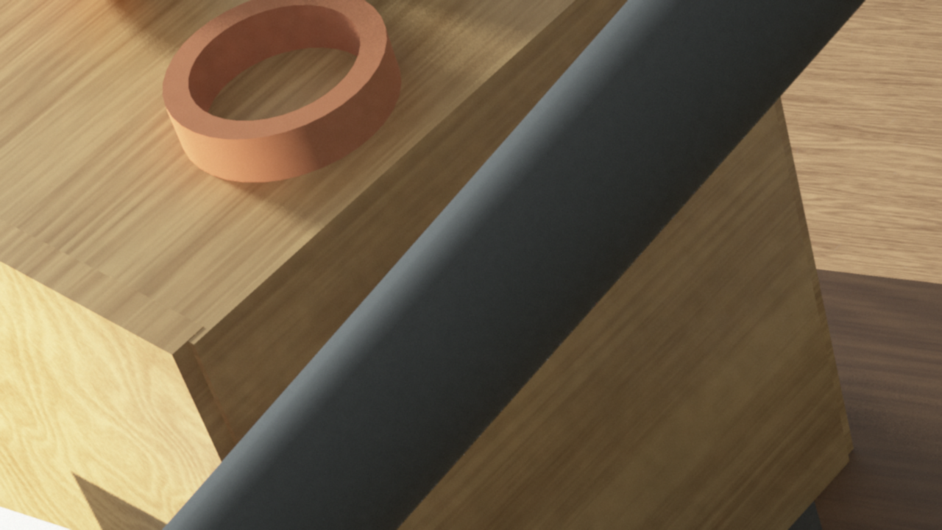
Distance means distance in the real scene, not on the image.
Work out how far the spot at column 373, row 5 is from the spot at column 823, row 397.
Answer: 0.38 m.
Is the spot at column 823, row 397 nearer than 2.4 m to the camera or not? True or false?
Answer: True.
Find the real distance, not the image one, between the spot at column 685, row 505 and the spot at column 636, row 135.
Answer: 0.65 m.
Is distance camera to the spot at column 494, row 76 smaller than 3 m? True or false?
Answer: True.
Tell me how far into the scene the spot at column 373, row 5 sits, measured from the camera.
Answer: 1.11 m.
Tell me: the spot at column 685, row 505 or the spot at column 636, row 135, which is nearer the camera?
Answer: The spot at column 636, row 135.
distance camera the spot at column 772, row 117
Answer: 1.21 m.
